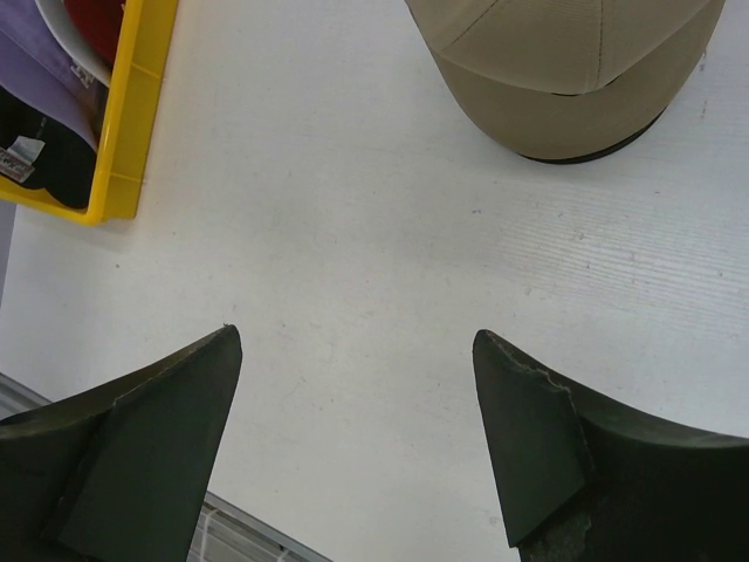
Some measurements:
If the tan cap at (x=559, y=79) were pushed a little toward the right edge of the frame, would it get farther from the centre?
yes
If only the right half of the picture were blacked out, would the tan cap at (x=559, y=79) be mostly blacked out too?
yes
Would tapping the brim at (x=542, y=125) from the right move it closer to the middle of the image?
yes
